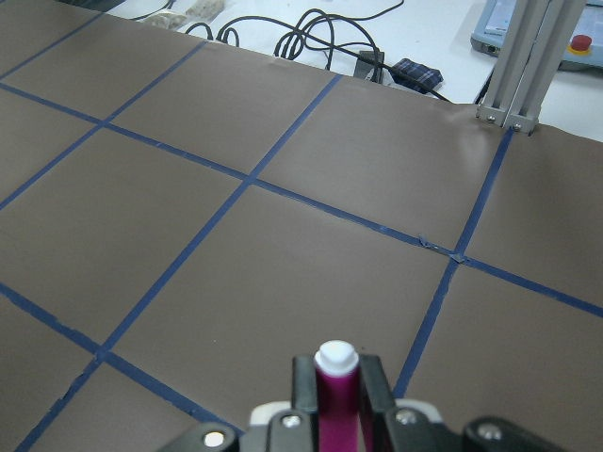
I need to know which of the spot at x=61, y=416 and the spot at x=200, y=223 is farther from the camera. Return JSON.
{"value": "spot at x=200, y=223"}

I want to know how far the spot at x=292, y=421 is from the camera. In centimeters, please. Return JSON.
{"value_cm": 11.4}

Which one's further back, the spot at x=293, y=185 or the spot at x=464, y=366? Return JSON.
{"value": "spot at x=293, y=185"}

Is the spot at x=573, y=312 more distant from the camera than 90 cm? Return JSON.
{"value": false}

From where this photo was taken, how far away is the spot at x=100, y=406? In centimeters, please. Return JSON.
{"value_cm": 36.0}

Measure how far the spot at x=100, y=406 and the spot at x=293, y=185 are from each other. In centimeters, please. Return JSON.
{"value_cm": 28.8}

